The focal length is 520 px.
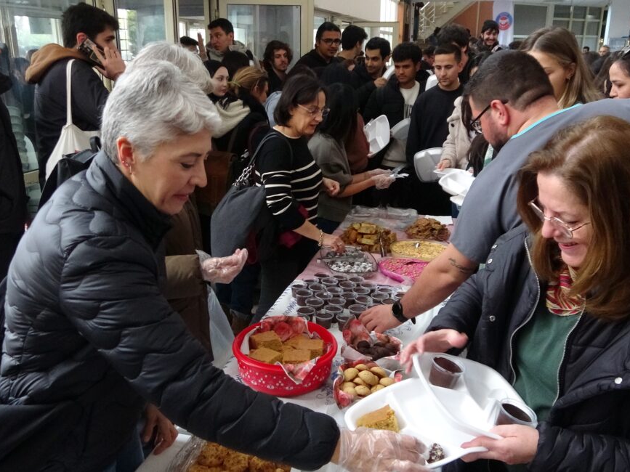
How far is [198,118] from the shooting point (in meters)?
0.97

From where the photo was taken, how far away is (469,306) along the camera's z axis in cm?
147

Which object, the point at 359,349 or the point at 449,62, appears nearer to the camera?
the point at 359,349

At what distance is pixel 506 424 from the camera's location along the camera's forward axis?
3.58ft

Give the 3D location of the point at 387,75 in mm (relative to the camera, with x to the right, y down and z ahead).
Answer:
(707, -1561, 5087)

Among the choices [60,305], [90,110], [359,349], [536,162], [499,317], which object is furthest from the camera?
[90,110]

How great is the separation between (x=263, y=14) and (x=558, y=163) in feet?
19.6

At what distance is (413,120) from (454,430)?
9.26ft

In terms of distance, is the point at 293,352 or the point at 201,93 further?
the point at 293,352

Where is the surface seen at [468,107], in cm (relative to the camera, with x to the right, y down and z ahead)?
(54, -45, 184)

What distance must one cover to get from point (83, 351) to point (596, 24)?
2347 centimetres

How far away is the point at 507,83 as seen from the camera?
1550 mm

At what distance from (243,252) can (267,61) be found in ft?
11.9

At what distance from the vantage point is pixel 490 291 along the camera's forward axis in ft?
4.24

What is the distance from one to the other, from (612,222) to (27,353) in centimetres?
111

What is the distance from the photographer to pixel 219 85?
132 inches

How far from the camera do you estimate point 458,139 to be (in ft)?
10.7

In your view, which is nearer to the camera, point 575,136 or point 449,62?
point 575,136

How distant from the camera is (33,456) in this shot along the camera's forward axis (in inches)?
40.0

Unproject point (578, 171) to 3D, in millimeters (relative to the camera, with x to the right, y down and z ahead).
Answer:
(485, -118, 962)

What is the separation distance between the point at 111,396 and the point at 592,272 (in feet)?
3.18

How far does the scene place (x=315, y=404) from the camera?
1.42 m

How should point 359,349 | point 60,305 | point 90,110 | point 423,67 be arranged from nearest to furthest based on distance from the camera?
1. point 60,305
2. point 359,349
3. point 90,110
4. point 423,67
